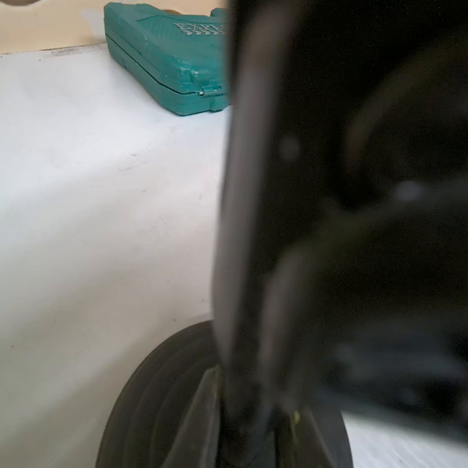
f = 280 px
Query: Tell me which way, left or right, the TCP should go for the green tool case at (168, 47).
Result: left
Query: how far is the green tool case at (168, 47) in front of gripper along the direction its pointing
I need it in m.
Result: ~0.286 meters
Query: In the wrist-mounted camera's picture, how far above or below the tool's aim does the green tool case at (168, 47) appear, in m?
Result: 0.113 meters up
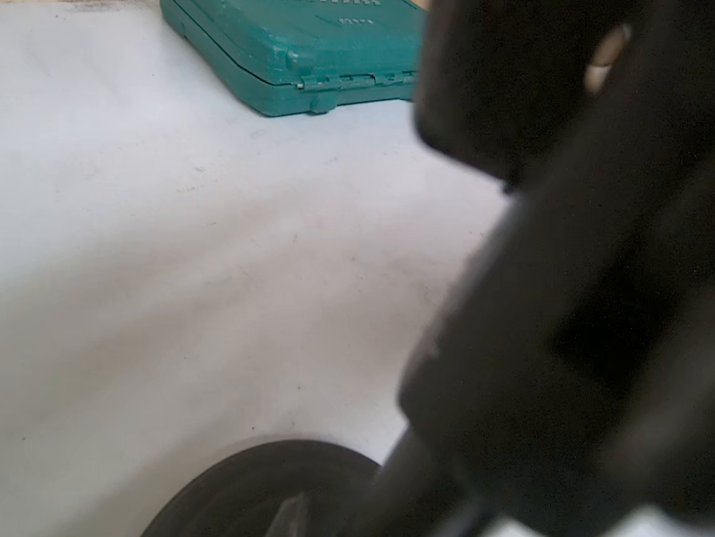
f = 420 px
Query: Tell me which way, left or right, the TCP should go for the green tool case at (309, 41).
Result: left
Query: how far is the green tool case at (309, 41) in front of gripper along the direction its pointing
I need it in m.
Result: ~0.284 meters
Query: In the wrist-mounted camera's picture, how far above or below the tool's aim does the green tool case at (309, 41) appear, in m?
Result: 0.097 meters up
